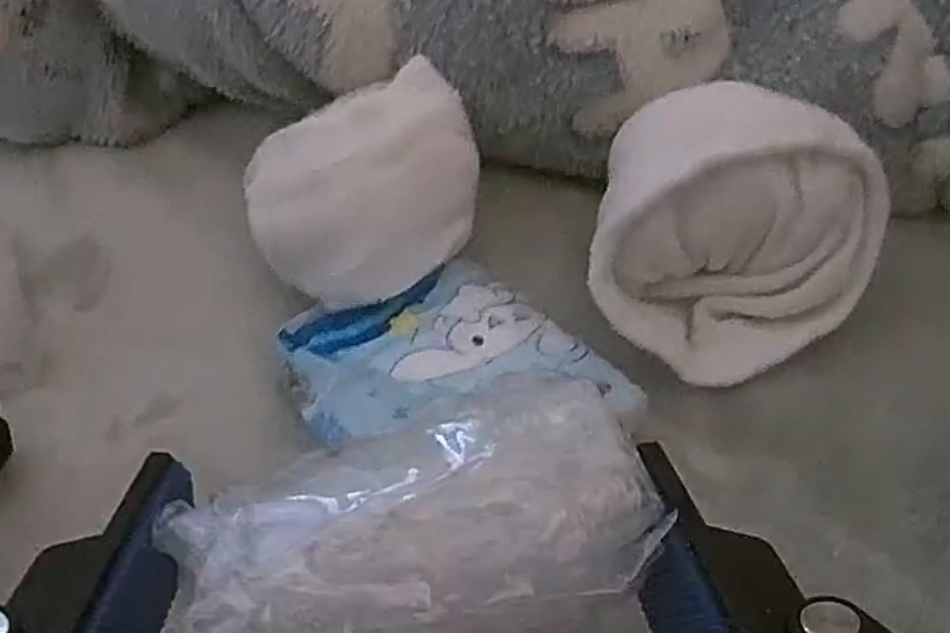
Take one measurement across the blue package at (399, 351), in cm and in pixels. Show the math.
Actual size ~ 6.5 cm
Endpoints: (285, 361), (575, 338)
Size in pixels = sqrt((575 - 285)**2 + (361 - 338)**2) = 291 px
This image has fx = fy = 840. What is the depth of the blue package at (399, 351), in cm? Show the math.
Distance from the camera = focal length * actual size / size in pixels = 840 * 6.5 / 291 = 18.8 cm
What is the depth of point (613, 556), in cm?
9.1
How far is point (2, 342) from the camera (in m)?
0.207
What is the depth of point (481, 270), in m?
0.208
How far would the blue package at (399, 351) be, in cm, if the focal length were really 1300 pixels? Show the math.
Distance from the camera = focal length * actual size / size in pixels = 1300 * 6.5 / 291 = 29.0 cm
